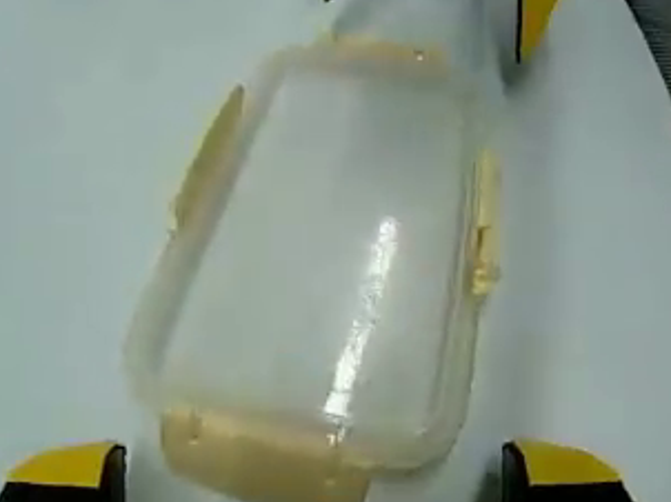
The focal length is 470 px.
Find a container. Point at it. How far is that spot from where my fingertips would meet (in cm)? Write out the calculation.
Where the fingertips would meet: at (324, 410), depth ~ 12.4 cm
Container: at (303, 329), depth ~ 15.1 cm
Forward = object depth - fingertip depth = 15.1 - 12.4 = 2.7 cm
Right of the fingertips ~ -0.7 cm
Down from the fingertips ~ -1.8 cm
Straight-line distance = sqrt(forward**2 + right**2 + down**2) = sqrt(2.7**2 + (-0.7)**2 + (-1.8)**2) = 3.3 cm
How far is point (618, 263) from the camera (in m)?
0.16
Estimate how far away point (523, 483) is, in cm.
8.5
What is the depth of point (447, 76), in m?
0.22
